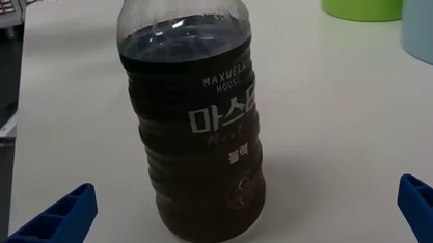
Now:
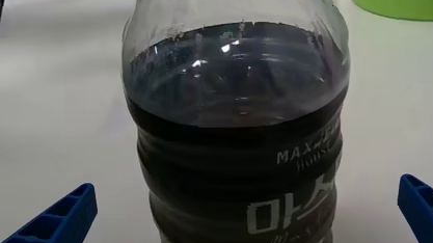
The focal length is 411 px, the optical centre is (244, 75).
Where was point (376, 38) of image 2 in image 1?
[335, 38]
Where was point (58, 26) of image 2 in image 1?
[72, 41]
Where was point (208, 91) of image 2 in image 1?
[162, 44]
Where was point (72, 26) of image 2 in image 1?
[83, 40]
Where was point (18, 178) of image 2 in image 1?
[47, 147]
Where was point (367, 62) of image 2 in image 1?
[324, 56]
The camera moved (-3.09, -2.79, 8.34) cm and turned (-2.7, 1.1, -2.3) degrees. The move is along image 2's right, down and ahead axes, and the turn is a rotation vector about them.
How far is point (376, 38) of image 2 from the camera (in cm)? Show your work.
Same point in image 1: (335, 38)
Lens distortion: small
With the camera's turn undone = (335, 38) rotated by (2.7, -1.1, 2.3) degrees = (329, 22)
Disparity in x = 329 - 376 = -47 px
Pixels from centre = 329 - 244 = 85 px
Depth = (focal length * move right - pixels from centre * move ahead) / disparity = (411 * (-3.09) - 85 * 8.34) / (-47) = (-1269.99 - 708.9) / (-47) = -1978.89 / (-47) = 42.1 cm
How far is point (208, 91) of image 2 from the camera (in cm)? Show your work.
Same point in image 1: (162, 44)
Lens distortion: small
With the camera's turn undone = (162, 44) rotated by (2.7, -1.1, 2.3) degrees = (155, 21)
Disparity in y = 21 - 91 = -70 px
Pixels from centre = 21 - 75 = -54 px
Depth = (focal length * move down - pixels from centre * move ahead) / disparity = (411 * (-2.79) - (-54) * 8.34) / (-70) = (-1146.69 - (-450.36)) / (-70) = -696.33 / (-70) = 9.9 cm
